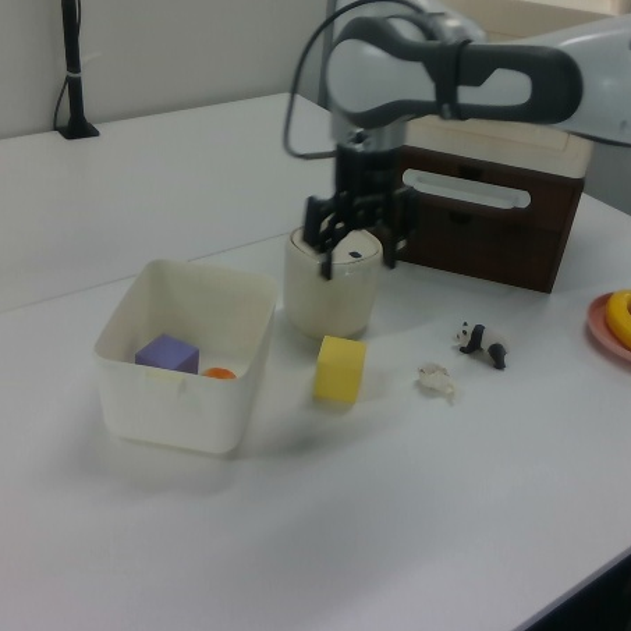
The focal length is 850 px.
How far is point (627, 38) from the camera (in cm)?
65.8
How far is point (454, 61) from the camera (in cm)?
71.8
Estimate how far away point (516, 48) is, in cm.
69.4
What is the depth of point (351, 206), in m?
0.987
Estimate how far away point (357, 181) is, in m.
0.956
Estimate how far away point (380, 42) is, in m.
0.763
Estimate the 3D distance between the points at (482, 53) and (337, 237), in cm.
33.8
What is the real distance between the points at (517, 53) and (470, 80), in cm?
4.6
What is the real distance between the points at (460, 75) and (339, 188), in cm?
28.1
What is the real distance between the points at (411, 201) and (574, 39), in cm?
36.9
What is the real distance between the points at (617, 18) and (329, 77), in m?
0.259
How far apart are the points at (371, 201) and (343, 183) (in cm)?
4.8
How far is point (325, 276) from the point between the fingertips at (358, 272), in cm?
5.2
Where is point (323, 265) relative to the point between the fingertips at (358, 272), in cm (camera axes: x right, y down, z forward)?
-4.4, -0.7, -3.8
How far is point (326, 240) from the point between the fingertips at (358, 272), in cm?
6.4
